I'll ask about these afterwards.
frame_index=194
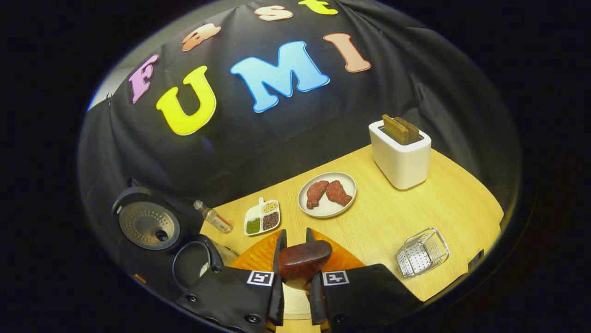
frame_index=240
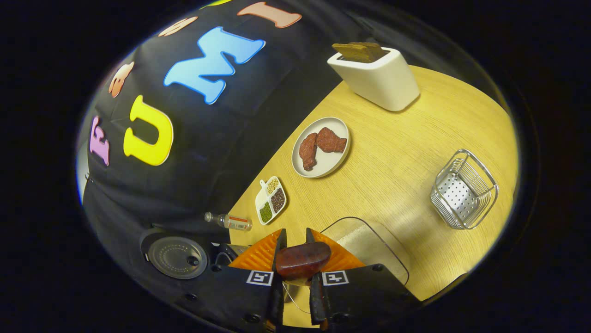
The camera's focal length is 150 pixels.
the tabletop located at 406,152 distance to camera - 24.1 cm
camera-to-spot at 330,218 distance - 32.4 cm
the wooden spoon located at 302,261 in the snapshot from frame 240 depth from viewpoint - 6.4 cm
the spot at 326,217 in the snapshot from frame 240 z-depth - 33.3 cm
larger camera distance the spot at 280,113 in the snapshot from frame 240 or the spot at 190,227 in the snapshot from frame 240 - the spot at 190,227 in the snapshot from frame 240
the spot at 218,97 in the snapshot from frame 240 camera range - 45.0 cm
